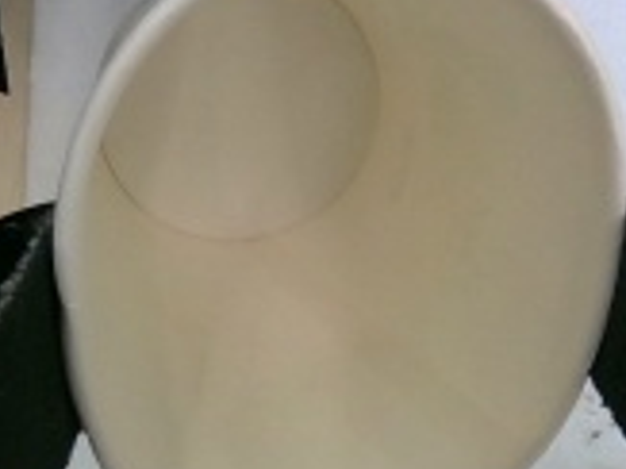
1. Could you estimate how far the surface at [97, 355] is from the camera? Tell me briefly.
The scene depth at the surface at [97, 355] is 8.9 cm.
2. Now find how far the surface at [370, 78] is from the paper cup at [336, 255]. Use a full sentence.
The direct distance between the paper cup at [336, 255] and the surface at [370, 78] works out to 2.9 cm.
3. Would the paper cup at [336, 255] be farther from the viewpoint than the surface at [63, 417]? (Y/N)
Y
4. Please determine whether the surface at [297, 294] is closer to the camera than the surface at [516, 155]. (Y/N)
N
5. please estimate depth for the surface at [370, 78]
Use a full sentence.
Relative to the camera, the surface at [370, 78] sits at a depth of 13.3 cm.
6. Guess how far the surface at [616, 217] is from the lens. Use a full sentence.
From the viewpoint of this photo, the surface at [616, 217] is 9.9 cm away.
7. Let me know the depth of the surface at [374, 297]. Answer in a sentence.
The distance from the camera to the surface at [374, 297] comes out to 13.0 cm.
